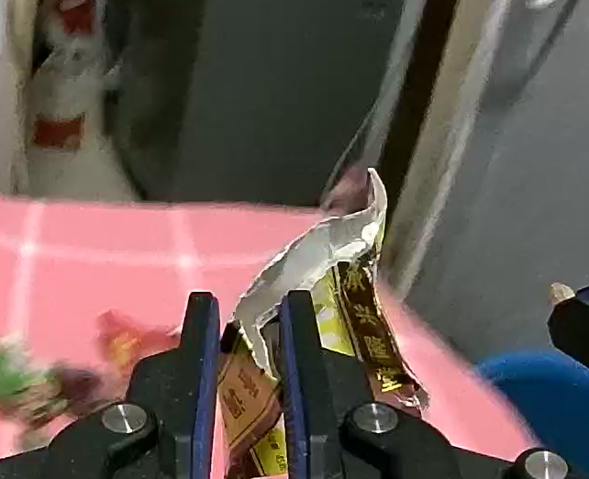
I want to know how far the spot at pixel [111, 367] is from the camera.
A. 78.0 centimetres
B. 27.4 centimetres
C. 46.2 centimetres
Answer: B
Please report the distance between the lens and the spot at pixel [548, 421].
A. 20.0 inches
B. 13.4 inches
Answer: A
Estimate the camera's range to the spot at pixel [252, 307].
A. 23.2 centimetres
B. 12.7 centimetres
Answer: B
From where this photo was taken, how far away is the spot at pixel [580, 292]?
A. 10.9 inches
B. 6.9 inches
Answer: B
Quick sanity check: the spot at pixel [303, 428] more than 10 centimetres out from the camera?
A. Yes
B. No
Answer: B
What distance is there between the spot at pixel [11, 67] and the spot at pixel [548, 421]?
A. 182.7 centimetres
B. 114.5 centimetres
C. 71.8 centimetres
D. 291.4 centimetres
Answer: C
